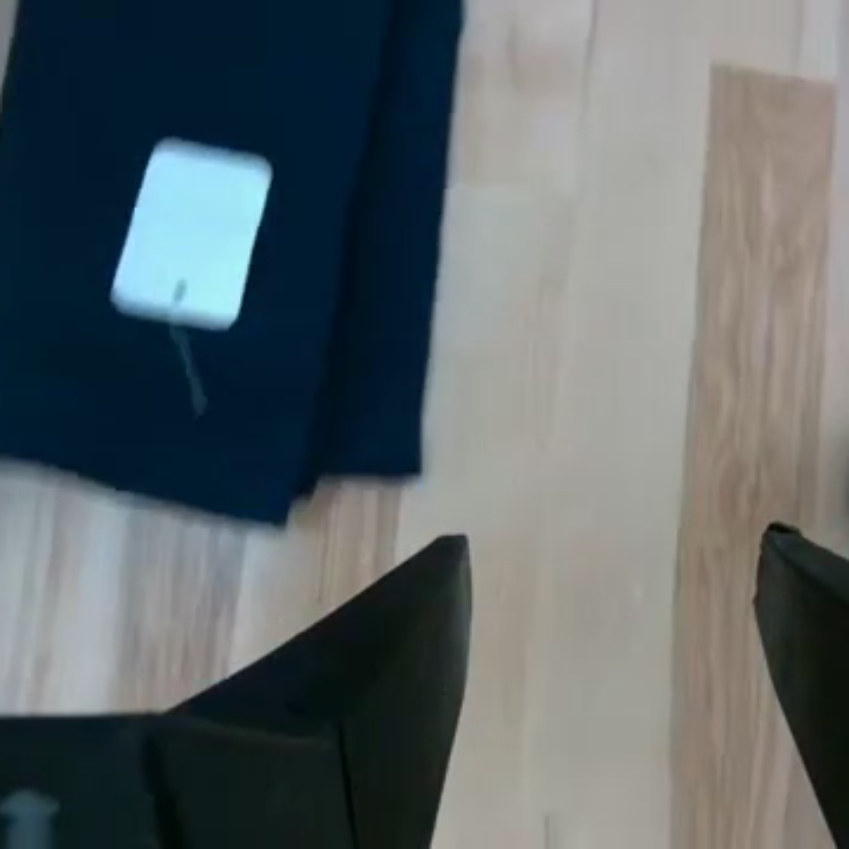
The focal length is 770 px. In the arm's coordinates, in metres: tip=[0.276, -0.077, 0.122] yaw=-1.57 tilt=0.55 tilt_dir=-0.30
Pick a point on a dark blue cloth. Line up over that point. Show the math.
Dark blue cloth: at (307, 83)
Where the gripper would land: (500, 567)
Offset right in the image ≈ -0.062 m
Offset up in the image ≈ 0.146 m
Image right, in the arm's axes = (cos(yaw), sin(yaw)) = (cos(-1.57), sin(-1.57)) = (0.001, -1.000)
Image up, in the arm's axes = (-sin(yaw), cos(yaw)) = (1.000, 0.001)
Move = offset right × image right + offset up × image up = -0.062 × (0.001, -1.000) + 0.146 × (1.000, 0.001) = (0.146, 0.062) m
Goal = tip + move = (0.276, -0.077) + (0.146, 0.062) = (0.422, -0.015) m
Distance to move = √(0.146² + 0.062²) = 0.159 m
Already lined up (within 0.02 m)? 0.159 ≥ 0.02, so no
